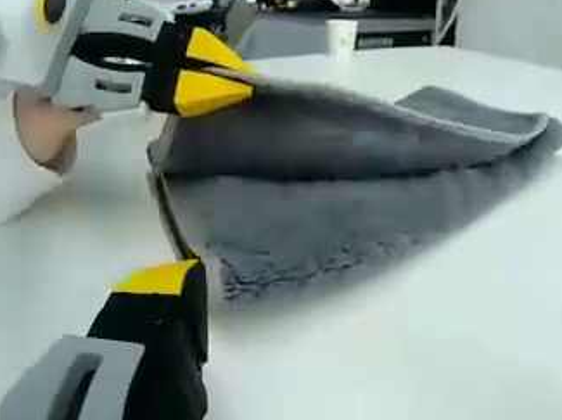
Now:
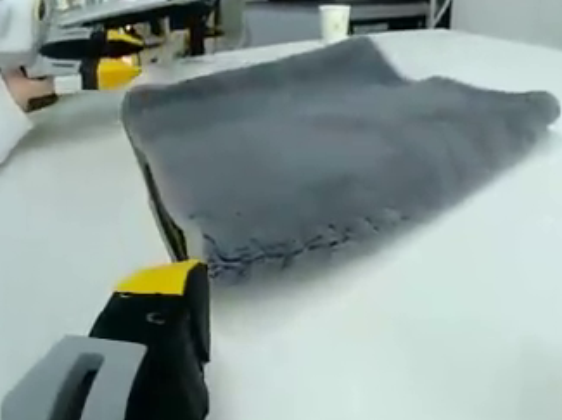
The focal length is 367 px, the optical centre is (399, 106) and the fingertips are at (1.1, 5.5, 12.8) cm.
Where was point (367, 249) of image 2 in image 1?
[377, 271]
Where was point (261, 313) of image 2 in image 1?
[273, 332]
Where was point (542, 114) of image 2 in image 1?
[548, 140]
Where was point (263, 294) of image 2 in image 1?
[276, 314]
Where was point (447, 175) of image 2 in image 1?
[455, 199]
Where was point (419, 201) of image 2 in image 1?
[428, 225]
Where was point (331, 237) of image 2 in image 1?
[344, 261]
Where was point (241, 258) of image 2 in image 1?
[257, 281]
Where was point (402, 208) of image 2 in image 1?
[412, 231]
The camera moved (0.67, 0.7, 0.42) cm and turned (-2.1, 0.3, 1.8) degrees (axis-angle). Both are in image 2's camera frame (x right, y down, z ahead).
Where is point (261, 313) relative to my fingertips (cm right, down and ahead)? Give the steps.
In image 1: (273, 332)
Lens distortion: too large to triangulate
Depth ~ 13.4 cm
Right of the camera ~ -6.0 cm
Down from the camera ~ 9.1 cm
Offset = (right, down, depth) - fingertips = (-6.0, 9.1, 13.4) - (1.1, 5.5, 12.8) = (-7.1, 3.6, 0.6) cm
Between the fingers? no
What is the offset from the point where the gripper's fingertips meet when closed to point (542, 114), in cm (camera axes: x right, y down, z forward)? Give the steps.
In image 1: (548, 140)
Lens distortion: small
Corrected for the turn = (548, 140) rotated by (2.1, -0.3, -1.8) degrees = (546, 122)
Disparity in y = 122 - 114 = 8 px, too small to triangulate
Depth ~ 31.8 cm
Right of the camera ~ 13.1 cm
Down from the camera ~ 0.8 cm
Offset = (right, down, depth) - fingertips = (13.1, 0.8, 31.8) - (1.1, 5.5, 12.8) = (12.0, -4.7, 19.0) cm
Between the fingers? no
